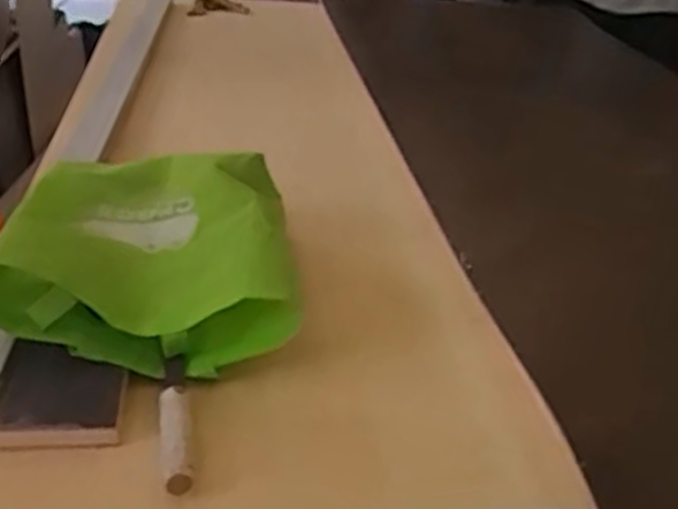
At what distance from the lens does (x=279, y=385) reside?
0.781 meters

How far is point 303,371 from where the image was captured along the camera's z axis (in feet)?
2.644

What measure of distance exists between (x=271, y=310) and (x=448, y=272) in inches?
12.08

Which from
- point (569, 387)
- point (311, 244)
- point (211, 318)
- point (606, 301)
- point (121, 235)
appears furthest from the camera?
point (569, 387)

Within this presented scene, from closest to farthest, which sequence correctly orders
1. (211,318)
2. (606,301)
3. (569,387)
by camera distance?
1. (211,318)
2. (606,301)
3. (569,387)

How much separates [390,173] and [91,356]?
73.4cm

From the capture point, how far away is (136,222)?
0.911 metres

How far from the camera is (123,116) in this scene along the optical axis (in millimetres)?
2239

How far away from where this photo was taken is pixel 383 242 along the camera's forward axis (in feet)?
3.459

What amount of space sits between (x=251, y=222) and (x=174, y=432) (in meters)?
0.275

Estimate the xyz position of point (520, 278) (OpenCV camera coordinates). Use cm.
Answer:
(35.5, 4.6, 165.2)

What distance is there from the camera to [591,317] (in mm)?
1581

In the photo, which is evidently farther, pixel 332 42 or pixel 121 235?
pixel 332 42

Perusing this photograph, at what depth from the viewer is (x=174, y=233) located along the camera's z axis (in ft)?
2.914

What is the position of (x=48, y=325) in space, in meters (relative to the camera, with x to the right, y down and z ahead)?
(-0.253, 0.062, 0.729)

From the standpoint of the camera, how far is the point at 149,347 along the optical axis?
2.445 ft

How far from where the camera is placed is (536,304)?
164.7 cm

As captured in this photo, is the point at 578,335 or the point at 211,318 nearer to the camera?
the point at 211,318

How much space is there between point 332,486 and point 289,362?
0.572 feet

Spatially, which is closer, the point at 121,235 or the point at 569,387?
the point at 121,235

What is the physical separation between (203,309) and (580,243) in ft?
3.071

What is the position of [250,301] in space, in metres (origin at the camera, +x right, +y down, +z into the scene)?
(-0.077, 0.041, 0.735)

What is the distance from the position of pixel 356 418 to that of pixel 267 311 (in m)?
0.122
